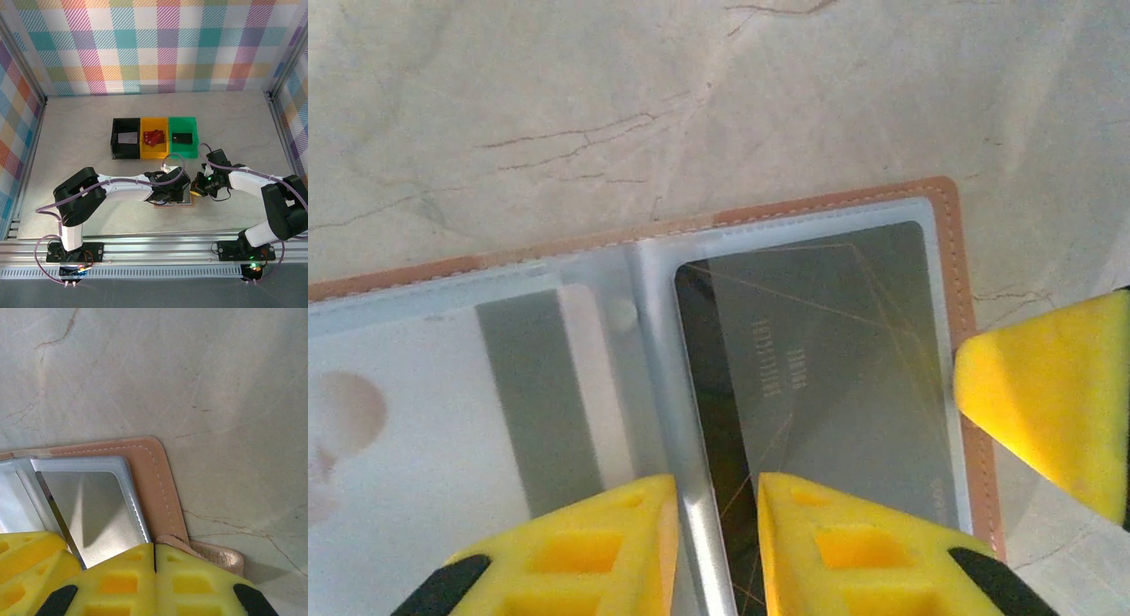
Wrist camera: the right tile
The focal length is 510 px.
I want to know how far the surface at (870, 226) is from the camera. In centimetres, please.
About 10.1 centimetres.
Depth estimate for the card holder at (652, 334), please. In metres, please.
About 0.087 metres.
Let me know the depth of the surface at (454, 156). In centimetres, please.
About 8.7 centimetres.
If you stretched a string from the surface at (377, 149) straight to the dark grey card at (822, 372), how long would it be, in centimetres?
About 8.8 centimetres.
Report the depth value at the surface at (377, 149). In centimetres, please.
About 8.3 centimetres.
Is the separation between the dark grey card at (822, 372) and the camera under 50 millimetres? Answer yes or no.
No.
